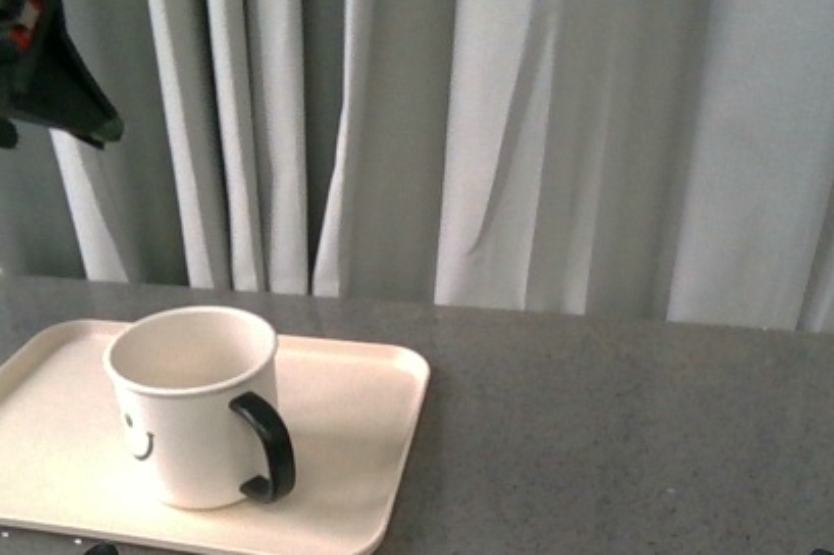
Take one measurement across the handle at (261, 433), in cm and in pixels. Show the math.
True size ≈ 5.8 cm
Edge pixels: (256, 395), (271, 500)
Size in pixels = √((271 - 256)² + (500 - 395)²) = 106 px
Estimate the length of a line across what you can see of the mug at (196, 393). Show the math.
True size ≈ 11.9 cm
Edge pixels: (185, 309), (212, 508)
Size in pixels = √((212 - 185)² + (508 - 309)²) = 201 px
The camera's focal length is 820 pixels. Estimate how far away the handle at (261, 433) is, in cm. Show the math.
Depth = focal length × true size / size in pixels = 820 × 5.8 / 106 = 44.9 cm
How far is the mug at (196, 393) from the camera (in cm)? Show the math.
Depth = focal length × true size / size in pixels = 820 × 11.9 / 201 = 48.5 cm
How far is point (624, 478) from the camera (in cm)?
49.4
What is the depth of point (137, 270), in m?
0.747
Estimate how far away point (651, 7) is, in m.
0.545
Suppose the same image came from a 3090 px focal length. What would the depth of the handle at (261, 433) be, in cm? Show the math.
Depth = focal length × true size / size in pixels = 3090 × 5.8 / 106 = 169.1 cm
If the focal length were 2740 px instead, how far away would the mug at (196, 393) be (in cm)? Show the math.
Depth = focal length × true size / size in pixels = 2740 × 11.9 / 201 = 162.2 cm
